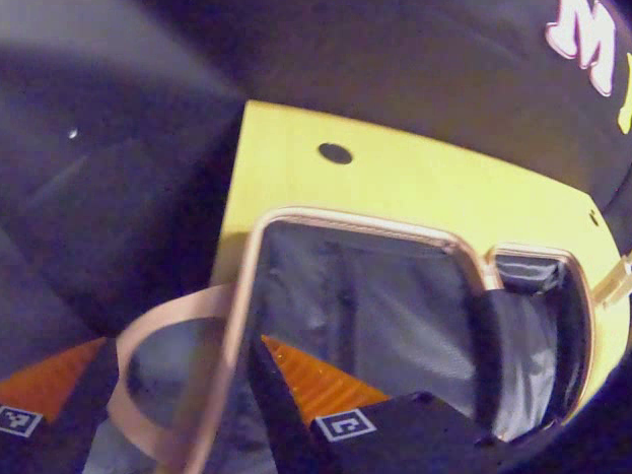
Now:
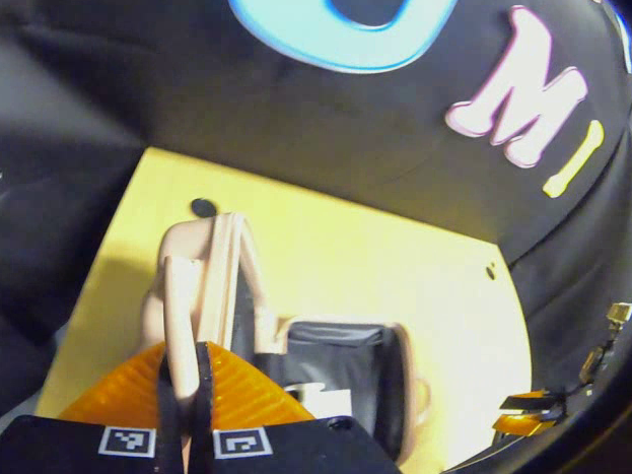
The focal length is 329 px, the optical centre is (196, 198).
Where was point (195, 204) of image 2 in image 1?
[324, 149]
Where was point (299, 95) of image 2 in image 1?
[421, 13]
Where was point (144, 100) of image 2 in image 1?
[247, 31]
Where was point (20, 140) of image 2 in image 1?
[102, 83]
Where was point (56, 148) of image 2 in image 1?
[145, 98]
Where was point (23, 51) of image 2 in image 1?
out of view
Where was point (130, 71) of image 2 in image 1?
out of view
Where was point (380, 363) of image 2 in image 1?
[553, 316]
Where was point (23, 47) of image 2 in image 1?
out of view
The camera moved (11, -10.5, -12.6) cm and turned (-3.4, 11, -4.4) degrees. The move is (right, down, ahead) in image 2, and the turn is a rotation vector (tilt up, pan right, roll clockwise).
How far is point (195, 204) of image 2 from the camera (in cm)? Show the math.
Match in image 1: (324, 149)
Lens distortion: too large to triangulate
Depth by eye ≈ 61.5 cm
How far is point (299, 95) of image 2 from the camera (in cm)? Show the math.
Match in image 1: (421, 13)
Lens distortion: too large to triangulate
Depth by eye ≈ 45.3 cm
